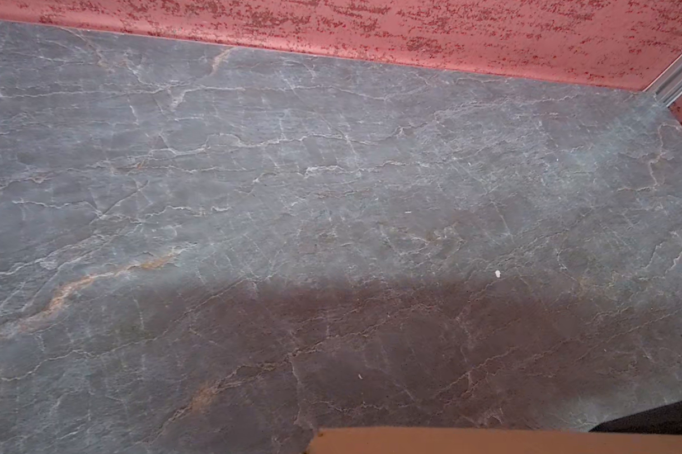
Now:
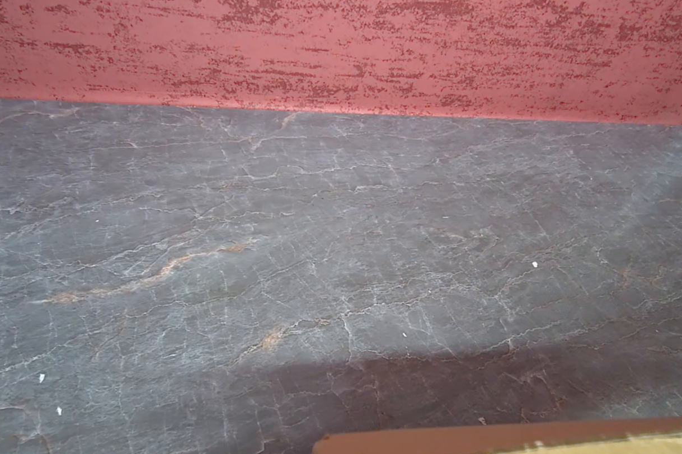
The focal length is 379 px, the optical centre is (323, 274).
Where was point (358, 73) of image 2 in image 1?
[311, 0]
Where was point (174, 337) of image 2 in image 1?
[74, 407]
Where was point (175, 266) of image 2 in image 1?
[70, 295]
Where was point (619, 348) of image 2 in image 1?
[570, 374]
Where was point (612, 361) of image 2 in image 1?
[564, 390]
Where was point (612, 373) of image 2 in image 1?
[563, 405]
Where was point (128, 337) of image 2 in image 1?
[7, 412]
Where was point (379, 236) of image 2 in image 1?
[333, 240]
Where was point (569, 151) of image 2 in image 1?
[538, 122]
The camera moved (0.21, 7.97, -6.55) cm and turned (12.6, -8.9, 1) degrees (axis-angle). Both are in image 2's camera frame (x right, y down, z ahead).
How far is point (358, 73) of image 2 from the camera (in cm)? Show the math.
In image 1: (311, 0)
Lens distortion: small, but non-square pixels can throw off triangulation
Depth ≈ 53.1 cm
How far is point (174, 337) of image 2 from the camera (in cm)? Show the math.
In image 1: (74, 407)
Lens distortion: small, but non-square pixels can throw off triangulation
Depth ≈ 28.7 cm
